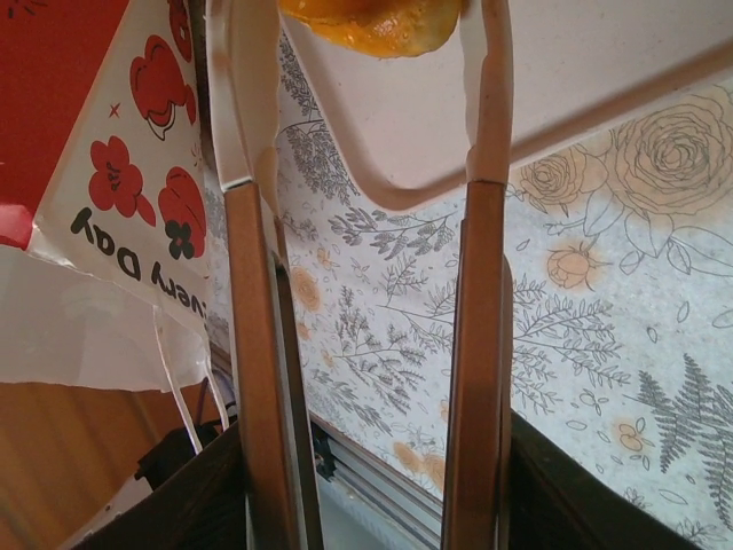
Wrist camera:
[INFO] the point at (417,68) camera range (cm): 19.4
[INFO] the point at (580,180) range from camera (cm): 16.4
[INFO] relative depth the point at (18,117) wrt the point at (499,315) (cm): 11.2
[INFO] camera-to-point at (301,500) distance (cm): 7.5
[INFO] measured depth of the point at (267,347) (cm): 7.5
